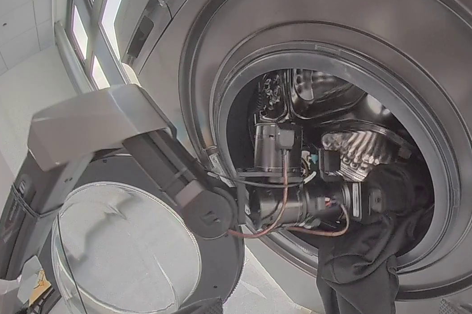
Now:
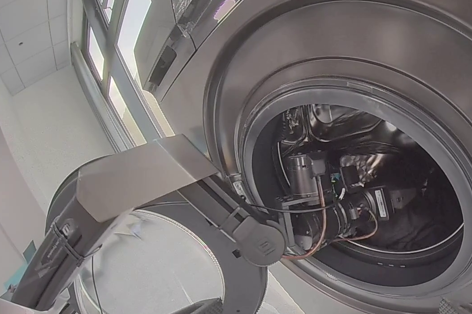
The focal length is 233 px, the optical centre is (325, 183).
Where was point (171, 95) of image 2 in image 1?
[148, 66]
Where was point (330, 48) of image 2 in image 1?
[301, 12]
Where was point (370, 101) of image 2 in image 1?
[338, 64]
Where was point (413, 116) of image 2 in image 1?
[382, 79]
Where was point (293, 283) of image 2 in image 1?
[273, 261]
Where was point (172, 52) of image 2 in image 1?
[149, 22]
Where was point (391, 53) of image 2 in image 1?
[361, 15]
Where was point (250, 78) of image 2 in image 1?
[224, 45]
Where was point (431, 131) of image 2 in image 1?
[401, 95]
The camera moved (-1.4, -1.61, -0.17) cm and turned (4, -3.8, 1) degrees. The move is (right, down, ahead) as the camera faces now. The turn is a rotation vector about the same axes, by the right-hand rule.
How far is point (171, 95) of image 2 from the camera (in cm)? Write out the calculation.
Match in image 1: (148, 66)
Lens distortion: too large to triangulate
Estimated depth ~ 31.2 cm
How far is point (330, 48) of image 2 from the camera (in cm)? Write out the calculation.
Match in image 1: (301, 12)
Lens distortion: too large to triangulate
Estimated depth ~ 16.8 cm
